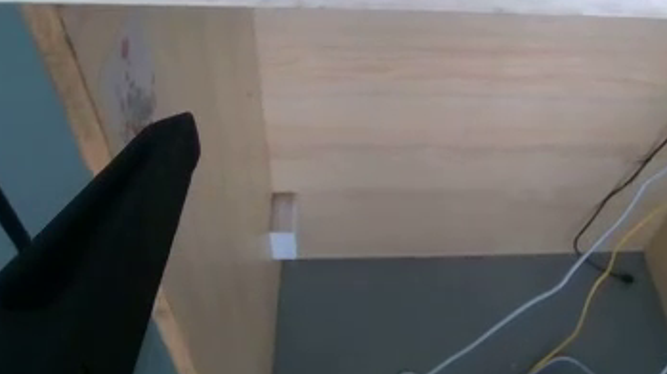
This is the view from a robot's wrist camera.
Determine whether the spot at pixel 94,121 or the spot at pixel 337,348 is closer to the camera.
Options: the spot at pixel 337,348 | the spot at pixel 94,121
the spot at pixel 94,121

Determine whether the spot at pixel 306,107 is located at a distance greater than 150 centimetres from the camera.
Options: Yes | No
No

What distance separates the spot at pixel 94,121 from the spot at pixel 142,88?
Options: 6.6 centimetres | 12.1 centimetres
6.6 centimetres

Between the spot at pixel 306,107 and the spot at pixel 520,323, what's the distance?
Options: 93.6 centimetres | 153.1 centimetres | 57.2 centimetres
57.2 centimetres

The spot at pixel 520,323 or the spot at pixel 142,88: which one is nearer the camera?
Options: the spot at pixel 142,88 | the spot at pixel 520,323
the spot at pixel 142,88

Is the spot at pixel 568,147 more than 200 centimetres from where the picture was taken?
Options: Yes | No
No

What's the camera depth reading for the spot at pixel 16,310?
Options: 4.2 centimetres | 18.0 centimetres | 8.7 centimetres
8.7 centimetres

